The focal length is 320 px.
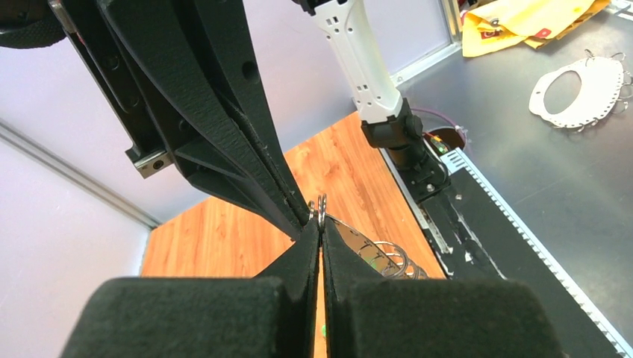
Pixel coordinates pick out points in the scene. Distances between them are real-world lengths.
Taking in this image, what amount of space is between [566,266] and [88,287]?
0.94 metres

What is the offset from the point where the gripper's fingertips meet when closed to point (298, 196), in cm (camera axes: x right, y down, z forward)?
(-1.0, -1.2, 0.2)

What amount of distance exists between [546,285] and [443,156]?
27.3 cm

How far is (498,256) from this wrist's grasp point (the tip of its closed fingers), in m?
0.40

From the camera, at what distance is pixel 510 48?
0.69m

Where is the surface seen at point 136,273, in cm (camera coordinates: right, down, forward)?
(-51.1, 25.0, 87.8)

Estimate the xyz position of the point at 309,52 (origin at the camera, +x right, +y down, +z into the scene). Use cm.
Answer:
(-3.0, -30.8, 76.3)

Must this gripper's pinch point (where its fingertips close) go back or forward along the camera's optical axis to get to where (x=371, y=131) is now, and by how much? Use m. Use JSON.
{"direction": "forward", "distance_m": 0.385}

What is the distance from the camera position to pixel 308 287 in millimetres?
75

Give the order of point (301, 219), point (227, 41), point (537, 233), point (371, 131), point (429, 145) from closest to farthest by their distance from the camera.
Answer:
point (227, 41) < point (301, 219) < point (537, 233) < point (371, 131) < point (429, 145)

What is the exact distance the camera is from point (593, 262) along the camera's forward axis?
39.0cm

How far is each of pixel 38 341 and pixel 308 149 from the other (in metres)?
0.68

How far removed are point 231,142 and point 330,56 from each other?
0.70m

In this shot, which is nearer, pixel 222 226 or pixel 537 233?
pixel 537 233

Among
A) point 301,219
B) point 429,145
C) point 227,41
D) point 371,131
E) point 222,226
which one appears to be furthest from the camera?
point 222,226

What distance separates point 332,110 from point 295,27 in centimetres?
23.7

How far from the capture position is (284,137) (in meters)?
0.90

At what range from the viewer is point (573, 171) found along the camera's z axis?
467mm

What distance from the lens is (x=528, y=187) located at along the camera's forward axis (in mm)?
485

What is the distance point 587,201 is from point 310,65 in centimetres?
60.9

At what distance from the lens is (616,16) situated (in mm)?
598

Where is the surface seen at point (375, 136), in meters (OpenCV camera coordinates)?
(0.089, -0.075, 0.536)

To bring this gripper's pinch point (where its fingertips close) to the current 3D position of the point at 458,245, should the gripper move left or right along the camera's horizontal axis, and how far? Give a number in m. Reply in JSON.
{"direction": "right", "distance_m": 0.208}

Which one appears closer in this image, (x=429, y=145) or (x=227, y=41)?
(x=227, y=41)

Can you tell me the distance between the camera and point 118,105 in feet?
0.48

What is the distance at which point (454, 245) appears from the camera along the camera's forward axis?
1.607 feet

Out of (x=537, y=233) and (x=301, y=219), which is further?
(x=537, y=233)
